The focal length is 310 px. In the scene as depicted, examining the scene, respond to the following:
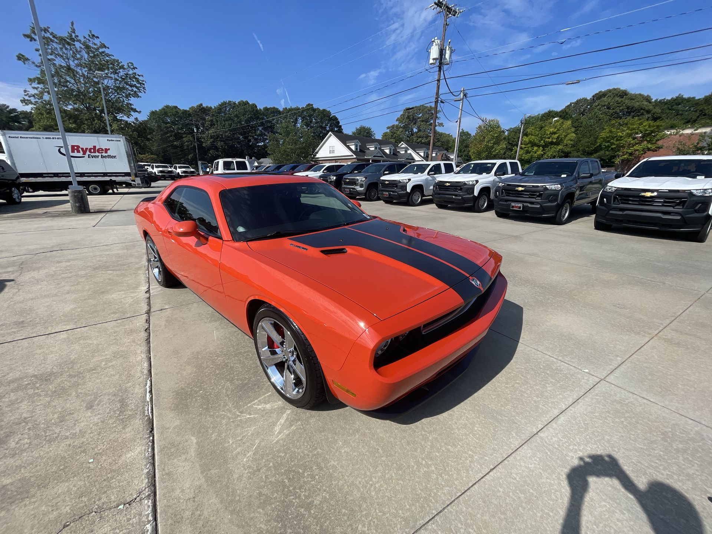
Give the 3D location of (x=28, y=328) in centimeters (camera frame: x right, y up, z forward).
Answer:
(-324, -61, 304)

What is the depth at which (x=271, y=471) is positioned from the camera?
65.9 inches

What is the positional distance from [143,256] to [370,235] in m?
4.84

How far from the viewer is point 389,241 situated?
256 centimetres

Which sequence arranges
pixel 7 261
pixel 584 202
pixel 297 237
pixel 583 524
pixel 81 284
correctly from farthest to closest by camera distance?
pixel 584 202
pixel 7 261
pixel 81 284
pixel 297 237
pixel 583 524

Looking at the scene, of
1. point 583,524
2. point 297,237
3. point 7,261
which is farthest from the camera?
point 7,261

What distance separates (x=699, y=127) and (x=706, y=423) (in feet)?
240

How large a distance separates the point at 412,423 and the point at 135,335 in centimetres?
273

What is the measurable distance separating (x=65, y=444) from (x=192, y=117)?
90607mm

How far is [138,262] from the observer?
16.9 feet

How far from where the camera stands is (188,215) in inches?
127

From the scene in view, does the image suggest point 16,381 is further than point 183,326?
No

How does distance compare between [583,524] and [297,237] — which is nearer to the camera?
[583,524]

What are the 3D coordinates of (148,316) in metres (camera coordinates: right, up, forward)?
(-2.27, -0.54, 3.37)

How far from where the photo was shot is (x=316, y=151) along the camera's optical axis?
5044 cm

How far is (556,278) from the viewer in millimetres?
4406

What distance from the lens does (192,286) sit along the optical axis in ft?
10.4

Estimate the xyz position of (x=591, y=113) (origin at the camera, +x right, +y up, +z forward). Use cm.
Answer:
(4959, 3231, 6475)

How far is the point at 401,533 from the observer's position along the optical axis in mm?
1391

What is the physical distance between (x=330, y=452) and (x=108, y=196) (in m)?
22.4

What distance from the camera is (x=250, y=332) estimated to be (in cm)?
235

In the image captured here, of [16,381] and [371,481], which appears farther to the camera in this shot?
[16,381]

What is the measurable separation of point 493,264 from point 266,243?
1808 millimetres
